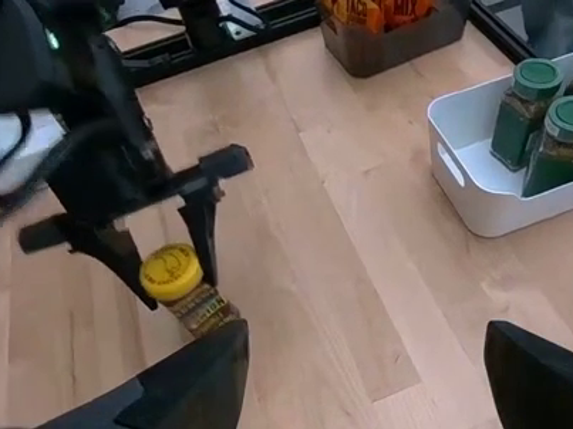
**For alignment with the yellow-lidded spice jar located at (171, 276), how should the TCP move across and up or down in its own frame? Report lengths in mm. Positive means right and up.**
(-127, -82)

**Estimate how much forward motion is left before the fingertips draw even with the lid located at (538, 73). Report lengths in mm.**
366

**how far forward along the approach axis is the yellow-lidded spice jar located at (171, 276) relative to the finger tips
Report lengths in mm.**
230

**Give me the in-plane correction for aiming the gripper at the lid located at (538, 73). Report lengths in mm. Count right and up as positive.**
(191, 67)

